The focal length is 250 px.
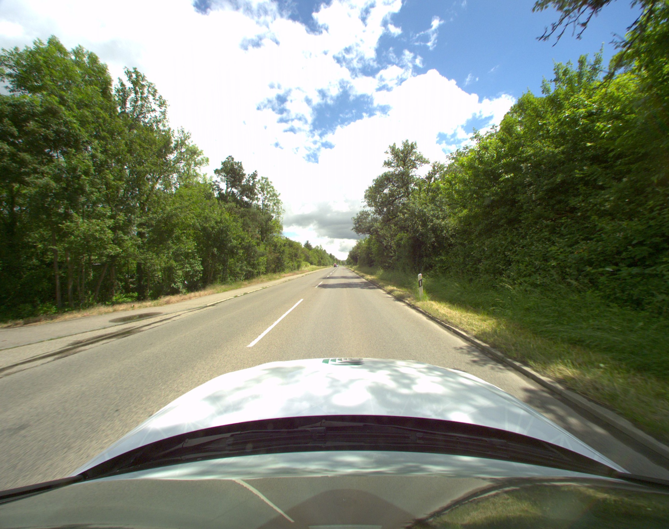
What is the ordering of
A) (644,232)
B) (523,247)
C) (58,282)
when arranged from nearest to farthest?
(644,232) → (523,247) → (58,282)

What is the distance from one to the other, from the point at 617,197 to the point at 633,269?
3.12m

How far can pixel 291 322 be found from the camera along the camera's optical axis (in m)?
6.71

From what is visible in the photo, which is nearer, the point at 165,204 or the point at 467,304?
the point at 467,304

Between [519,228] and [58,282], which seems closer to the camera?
[519,228]

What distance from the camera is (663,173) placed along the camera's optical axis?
6.03 metres

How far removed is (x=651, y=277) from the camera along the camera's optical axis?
4.90 metres

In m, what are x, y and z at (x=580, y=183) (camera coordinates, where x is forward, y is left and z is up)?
(8.03, -7.72, 2.51)

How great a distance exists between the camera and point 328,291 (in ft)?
47.0

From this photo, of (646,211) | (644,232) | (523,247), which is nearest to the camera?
(644,232)

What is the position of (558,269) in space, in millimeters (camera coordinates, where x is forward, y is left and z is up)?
(7003, -6143, -176)

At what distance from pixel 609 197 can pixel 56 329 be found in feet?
50.5

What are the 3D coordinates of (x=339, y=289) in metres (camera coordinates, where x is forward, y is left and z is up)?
(15.32, 0.02, -1.61)

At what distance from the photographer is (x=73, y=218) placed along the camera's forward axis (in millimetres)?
10493

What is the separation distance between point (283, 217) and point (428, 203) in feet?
80.8

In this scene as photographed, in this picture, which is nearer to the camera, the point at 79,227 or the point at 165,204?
the point at 79,227

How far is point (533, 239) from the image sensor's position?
845cm

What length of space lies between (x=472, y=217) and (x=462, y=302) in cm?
562

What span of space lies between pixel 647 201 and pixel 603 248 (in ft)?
4.66

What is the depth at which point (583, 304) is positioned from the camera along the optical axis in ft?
17.8

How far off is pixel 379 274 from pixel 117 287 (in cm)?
2266

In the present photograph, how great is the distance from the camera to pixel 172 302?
12.5 metres

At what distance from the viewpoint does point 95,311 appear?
32.8ft
